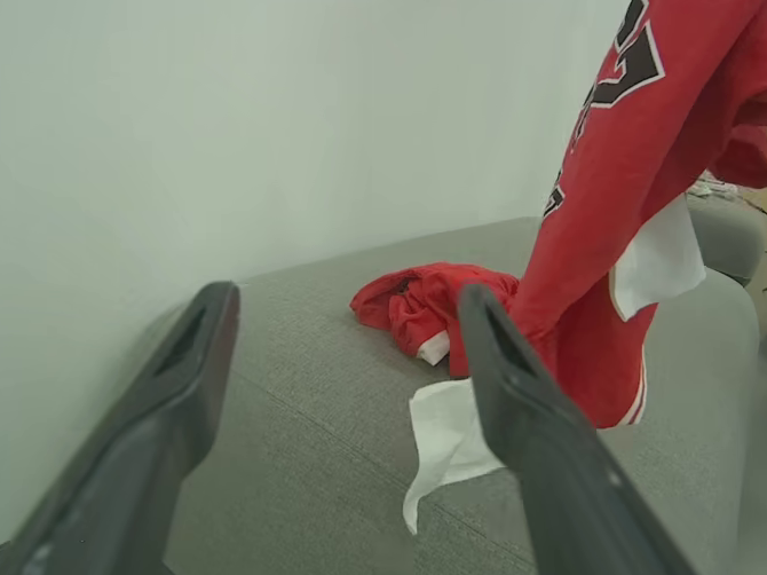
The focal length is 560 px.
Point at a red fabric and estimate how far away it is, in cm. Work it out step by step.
Location: (403, 304)
Opposite edges: (402, 349), (452, 263)
Span in pixels = √((452 − 402)² + (349 − 263)²) = 99 px
Physical span ≈ 8.9 cm
Distance from the camera = focal length × physical span ÷ span in pixels = 560 × 8.9 ÷ 99 = 50.3 cm
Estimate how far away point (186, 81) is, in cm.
55.6
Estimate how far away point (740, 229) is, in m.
1.918
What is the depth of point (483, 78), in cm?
98.1
